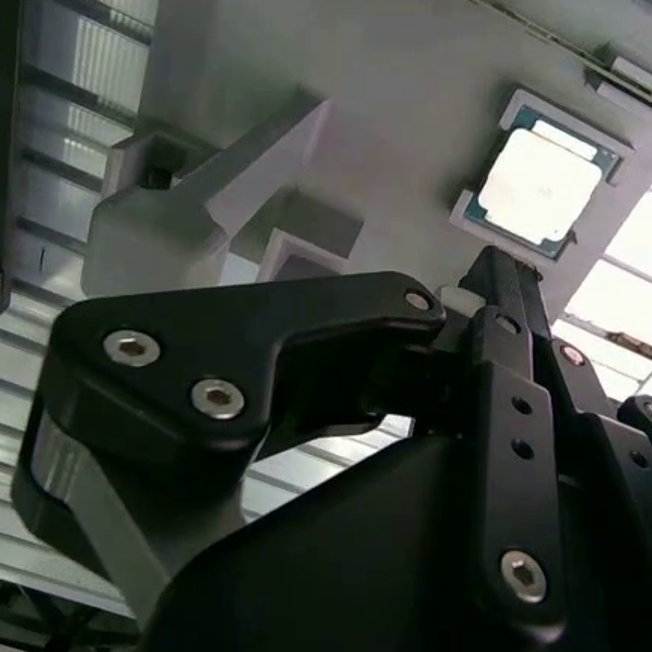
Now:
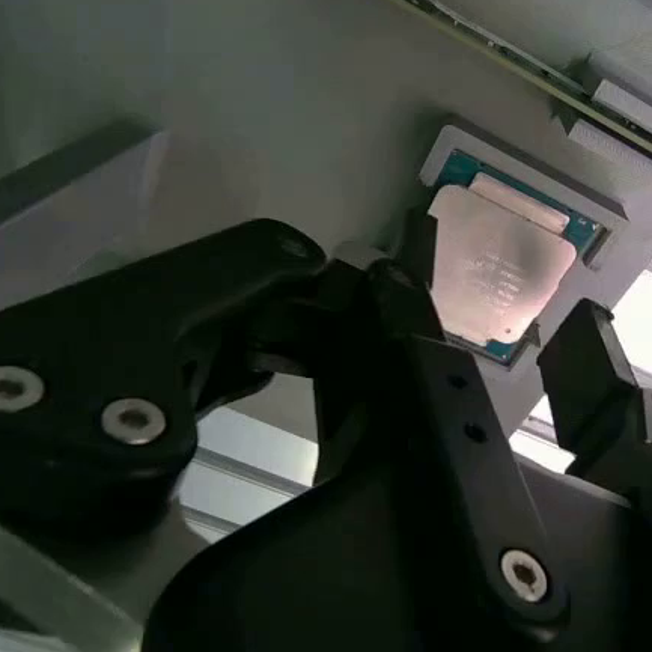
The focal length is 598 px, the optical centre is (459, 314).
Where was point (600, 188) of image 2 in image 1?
[616, 128]
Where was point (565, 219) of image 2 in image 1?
[594, 150]
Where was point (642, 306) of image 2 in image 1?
[647, 219]
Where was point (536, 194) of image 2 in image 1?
[575, 134]
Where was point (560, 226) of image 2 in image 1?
[591, 155]
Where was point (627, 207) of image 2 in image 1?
[634, 141]
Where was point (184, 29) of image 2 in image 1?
[351, 31]
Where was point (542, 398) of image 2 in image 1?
[578, 290]
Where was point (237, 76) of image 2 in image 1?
[382, 61]
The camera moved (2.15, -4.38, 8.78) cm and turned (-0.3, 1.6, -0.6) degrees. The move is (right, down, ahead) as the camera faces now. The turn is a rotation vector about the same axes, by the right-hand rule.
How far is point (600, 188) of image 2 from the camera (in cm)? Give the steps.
Same point in image 1: (616, 128)
Lens distortion: small
Corrected for the turn = (616, 128) rotated by (0.3, -1.6, 0.6) degrees = (600, 127)
Parallax in y = 127 - 188 = -61 px
Pixels from centre = 127 - 314 = -187 px
Depth = (focal length * move down - pixels from centre * move ahead) / parallax = (598 * (-4.38) - (-187) * 8.78) / (-61) = (-2619.24 - (-1641.86)) / (-61) = -977.38 / (-61) = 16.0 cm
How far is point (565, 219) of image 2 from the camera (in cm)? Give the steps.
Same point in image 1: (594, 150)
Lens distortion: small
Corrected for the turn = (594, 150) rotated by (0.3, -1.6, 0.6) degrees = (578, 149)
Parallax in y = 149 - 219 = -70 px
Pixels from centre = 149 - 314 = -165 px
Depth = (focal length * move down - pixels from centre * move ahead) / parallax = (598 * (-4.38) - (-165) * 8.78) / (-70) = (-2619.24 - (-1448.7)) / (-70) = -1170.54 / (-70) = 16.7 cm
